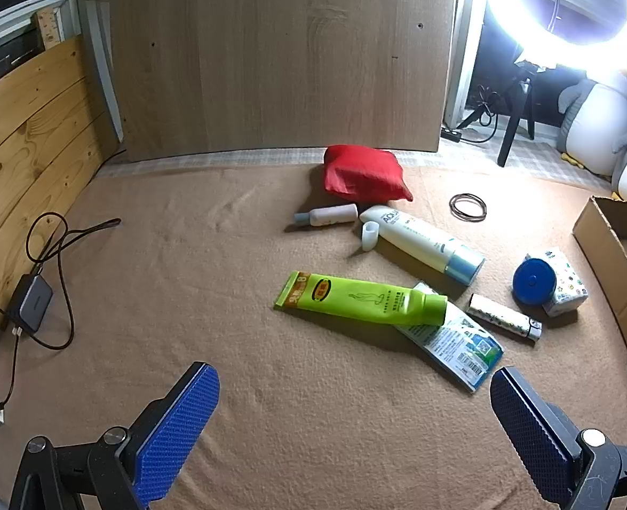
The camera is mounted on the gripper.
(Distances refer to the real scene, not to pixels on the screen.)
Can you estimate how far pixel (164,137) is from pixel (314,267)? Use a full sentence. Pixel (314,267) and pixel (164,137) are 38.2 cm apart.
Determine whether pixel (600,261) is located at a distance greater than 10 cm from the camera. (Y/N) Y
What's the length of the vector from pixel (248,485) to pixel (564,70)? Use a full sentence. Measured in 3D, the distance from pixel (248,485) to pixel (564,70) is 80.5 cm.
